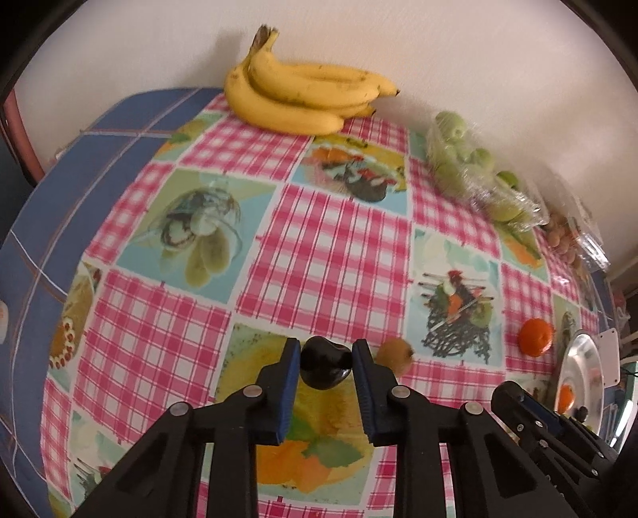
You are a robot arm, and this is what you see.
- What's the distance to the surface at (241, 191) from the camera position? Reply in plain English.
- The surface at (241, 191) sits about 200 mm away.
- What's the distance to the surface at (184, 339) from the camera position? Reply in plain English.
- Somewhere near 145 mm.
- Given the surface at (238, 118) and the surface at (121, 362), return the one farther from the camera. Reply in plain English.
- The surface at (238, 118), by depth.
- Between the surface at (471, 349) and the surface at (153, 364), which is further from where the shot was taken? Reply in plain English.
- The surface at (471, 349) lies farther out.
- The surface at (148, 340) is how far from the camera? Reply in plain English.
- Looks like 138 mm.
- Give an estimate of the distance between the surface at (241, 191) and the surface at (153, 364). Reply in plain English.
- ~160 mm
